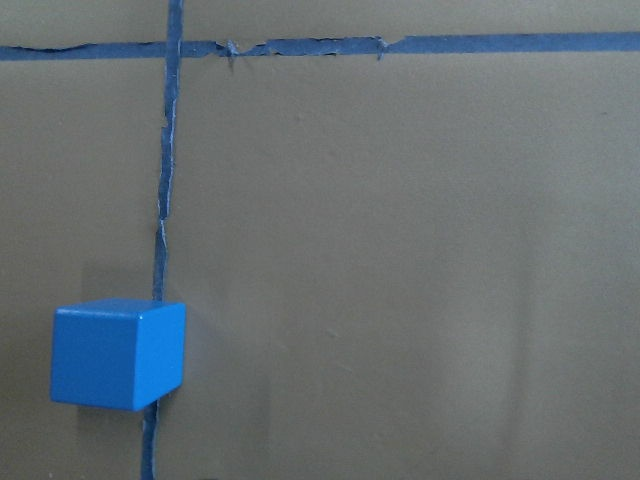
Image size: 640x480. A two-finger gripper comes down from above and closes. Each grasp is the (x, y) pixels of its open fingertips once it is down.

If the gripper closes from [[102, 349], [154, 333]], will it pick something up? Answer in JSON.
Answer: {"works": false, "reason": "too_narrow"}

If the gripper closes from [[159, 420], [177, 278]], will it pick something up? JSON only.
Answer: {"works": true}

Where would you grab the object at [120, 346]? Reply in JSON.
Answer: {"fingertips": [[115, 418], [145, 272]]}

